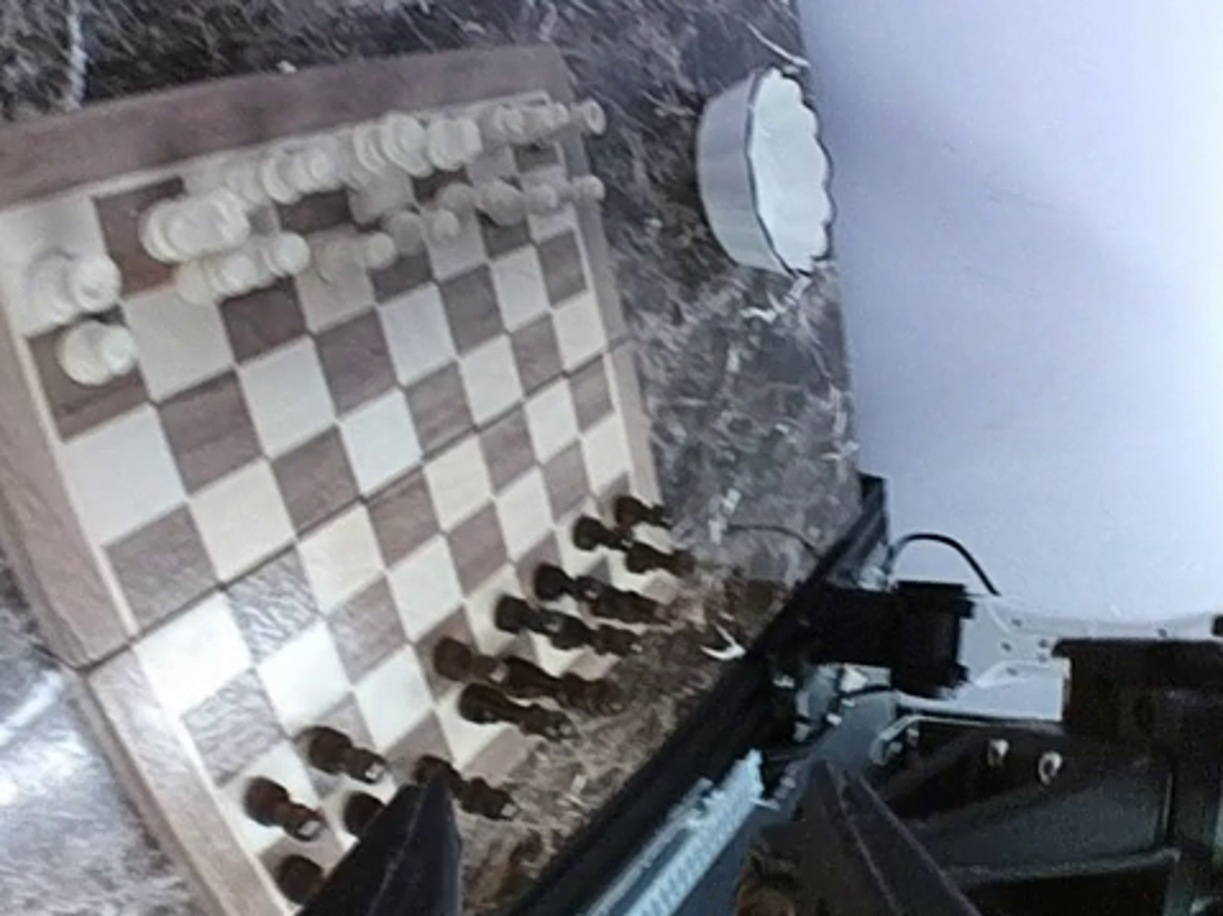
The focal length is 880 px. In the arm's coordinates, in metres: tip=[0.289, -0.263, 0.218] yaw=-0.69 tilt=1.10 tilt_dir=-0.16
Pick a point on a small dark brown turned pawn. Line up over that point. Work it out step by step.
Small dark brown turned pawn: pixel (269, 804)
Going straight down, the gripper lands at: (3, 581)
Gap right in the image ~ 0.069 m
Gap up in the image ~ -0.079 m
Image right, in the arm's axes = (cos(yaw), sin(yaw)) = (cos(-0.69), sin(-0.69)) = (0.771, -0.637)
Image up, in the arm's axes = (-sin(yaw), cos(yaw)) = (0.637, 0.771)
Move = gap right * image right + gap up * image up = 0.069 * (0.771, -0.637) + (-0.079) * (0.637, 0.771) = (0.003, -0.105) m
New position = tip + move = (0.289, -0.263) + (0.003, -0.105) = (0.292, -0.368) m
Distance to move = sqrt(0.003**2 + (-0.105)**2) = 0.105 m
Already lined up (within 0.02 m)? 0.105 >= 0.02, so no
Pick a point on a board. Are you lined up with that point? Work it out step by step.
Board: pixel (254, 523)
Going straight down, the gripper lands at: (3, 581)
Gap right in the image ~ 0.075 m
Gap up in the image ~ 0.013 m
Image right, in the arm's axes = (cos(yaw), sin(yaw)) = (cos(-0.69), sin(-0.69)) = (0.771, -0.637)
Image up, in the arm's axes = (-sin(yaw), cos(yaw)) = (0.637, 0.771)
Move = gap right * image right + gap up * image up = 0.075 * (0.771, -0.637) + 0.013 * (0.637, 0.771) = (0.066, -0.038) m
New position = tip + move = (0.289, -0.263) + (0.066, -0.038) = (0.355, -0.301) m
Distance to move = sqrt(0.066**2 + (-0.038)**2) = 0.076 m
Lined up (within 0.02 m)? 0.076 >= 0.02, so no
